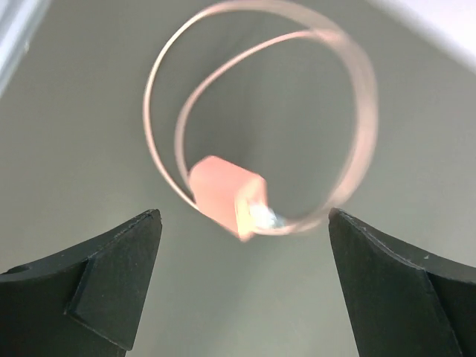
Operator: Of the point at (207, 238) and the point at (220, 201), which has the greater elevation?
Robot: the point at (220, 201)
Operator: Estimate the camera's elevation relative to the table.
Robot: 8.9 inches
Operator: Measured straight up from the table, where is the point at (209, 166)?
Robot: 0.7 inches
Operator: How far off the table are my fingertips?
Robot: 3.2 inches
